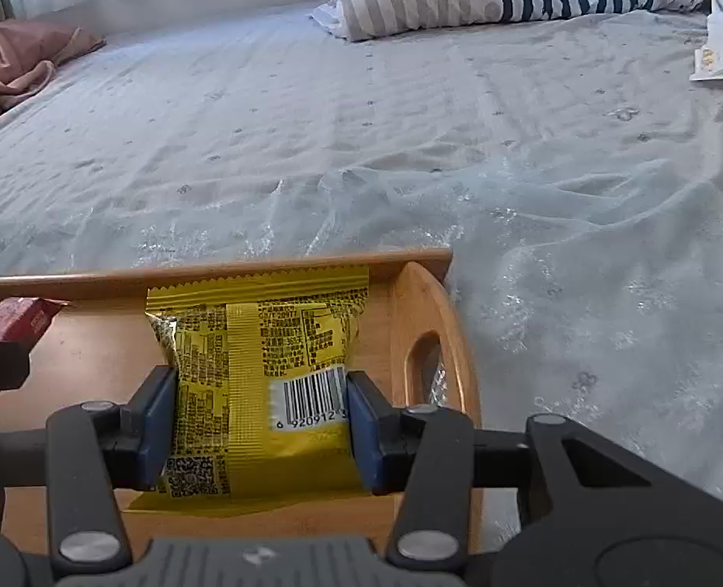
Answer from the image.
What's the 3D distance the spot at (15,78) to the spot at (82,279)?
1026 mm.
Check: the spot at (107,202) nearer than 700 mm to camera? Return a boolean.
True
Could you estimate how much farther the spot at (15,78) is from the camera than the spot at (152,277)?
707 mm.
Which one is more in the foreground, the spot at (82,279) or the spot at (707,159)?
The spot at (82,279).
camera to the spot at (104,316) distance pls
351 mm.
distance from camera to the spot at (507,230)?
379 mm.
